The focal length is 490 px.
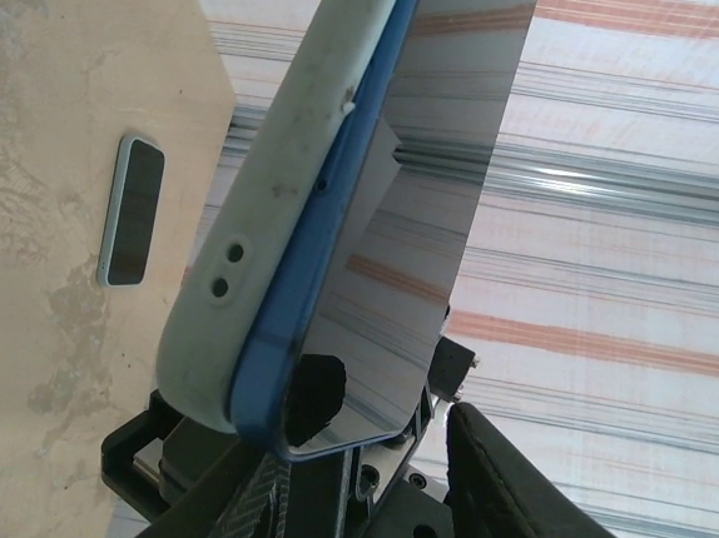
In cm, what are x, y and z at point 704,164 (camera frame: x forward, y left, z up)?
(69.1, -49.5, 15.0)

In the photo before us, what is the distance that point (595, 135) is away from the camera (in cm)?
67.7

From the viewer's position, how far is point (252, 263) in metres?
0.086

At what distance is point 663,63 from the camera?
0.538m

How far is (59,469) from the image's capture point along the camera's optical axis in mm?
457

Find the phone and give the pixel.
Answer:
(440, 190)

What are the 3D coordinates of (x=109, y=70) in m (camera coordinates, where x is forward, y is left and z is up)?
(0.430, 0.223, 0.177)

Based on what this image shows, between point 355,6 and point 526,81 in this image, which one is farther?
point 526,81

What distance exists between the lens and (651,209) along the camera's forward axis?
755 mm

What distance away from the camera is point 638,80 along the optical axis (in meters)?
0.568

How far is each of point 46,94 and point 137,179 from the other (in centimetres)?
13.3

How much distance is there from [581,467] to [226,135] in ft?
2.258

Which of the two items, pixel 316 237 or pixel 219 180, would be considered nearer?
pixel 316 237

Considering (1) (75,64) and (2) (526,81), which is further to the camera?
(2) (526,81)

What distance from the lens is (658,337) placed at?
706mm

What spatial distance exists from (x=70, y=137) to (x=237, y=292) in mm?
393

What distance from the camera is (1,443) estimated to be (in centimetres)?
37.8

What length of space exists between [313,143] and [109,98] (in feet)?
1.421
